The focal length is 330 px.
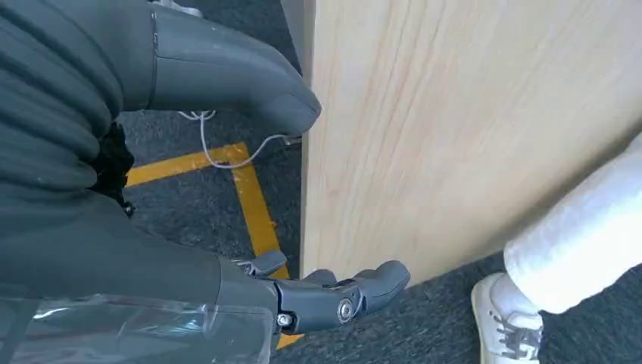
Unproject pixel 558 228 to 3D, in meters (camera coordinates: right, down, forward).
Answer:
(0.376, 0.070, 0.515)

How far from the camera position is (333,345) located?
664mm

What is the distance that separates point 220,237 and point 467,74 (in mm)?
695

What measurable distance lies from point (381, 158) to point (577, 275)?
0.43 m

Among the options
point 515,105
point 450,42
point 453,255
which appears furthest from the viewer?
point 453,255

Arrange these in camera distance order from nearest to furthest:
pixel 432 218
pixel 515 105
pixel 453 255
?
pixel 515 105
pixel 432 218
pixel 453 255

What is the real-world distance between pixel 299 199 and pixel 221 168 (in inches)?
9.38

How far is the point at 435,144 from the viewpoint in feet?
1.05

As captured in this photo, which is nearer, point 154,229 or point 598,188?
point 598,188

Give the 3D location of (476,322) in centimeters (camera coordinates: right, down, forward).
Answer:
(32.5, 29.0, 68.1)

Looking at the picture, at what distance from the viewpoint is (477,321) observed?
68.0 cm

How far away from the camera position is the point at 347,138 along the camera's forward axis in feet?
0.87

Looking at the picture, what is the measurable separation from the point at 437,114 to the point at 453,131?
4.1 centimetres

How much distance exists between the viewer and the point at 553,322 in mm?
720

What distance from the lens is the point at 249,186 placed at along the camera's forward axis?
2.945 ft

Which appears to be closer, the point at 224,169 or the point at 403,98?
the point at 403,98

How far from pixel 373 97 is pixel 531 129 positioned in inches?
9.47

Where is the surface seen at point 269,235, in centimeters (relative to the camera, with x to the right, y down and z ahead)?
(-13.2, 12.9, 82.7)

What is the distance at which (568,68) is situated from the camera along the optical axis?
303mm

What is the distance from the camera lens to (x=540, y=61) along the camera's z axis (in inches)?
10.97

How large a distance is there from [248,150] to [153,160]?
26.3 centimetres

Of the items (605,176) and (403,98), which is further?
(605,176)

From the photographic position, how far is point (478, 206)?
501 millimetres
